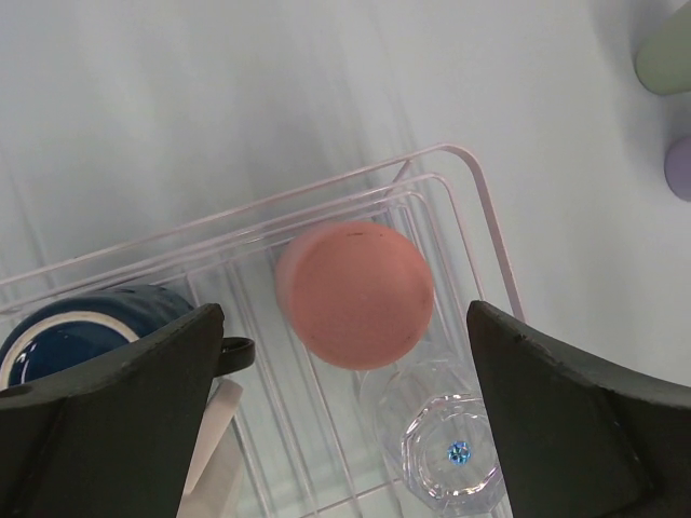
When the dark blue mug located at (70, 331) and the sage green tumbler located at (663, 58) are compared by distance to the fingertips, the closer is the dark blue mug.
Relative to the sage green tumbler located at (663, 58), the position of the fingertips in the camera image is lower.
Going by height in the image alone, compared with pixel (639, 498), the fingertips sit higher.
